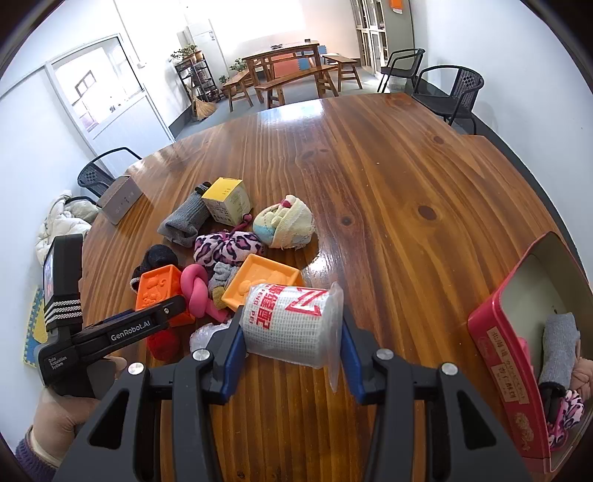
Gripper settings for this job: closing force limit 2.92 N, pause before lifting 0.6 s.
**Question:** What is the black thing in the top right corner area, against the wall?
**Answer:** A chair with armrests.

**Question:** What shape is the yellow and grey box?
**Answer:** It is shaped like a cube.

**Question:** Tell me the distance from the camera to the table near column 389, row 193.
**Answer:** 294 millimeters

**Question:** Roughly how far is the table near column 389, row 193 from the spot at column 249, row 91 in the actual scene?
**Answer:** 3654 millimeters

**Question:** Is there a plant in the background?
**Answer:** Yes, there is.

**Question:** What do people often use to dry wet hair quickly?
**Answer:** A hair dryer.

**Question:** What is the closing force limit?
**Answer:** The closing force limit is 2.92 N.

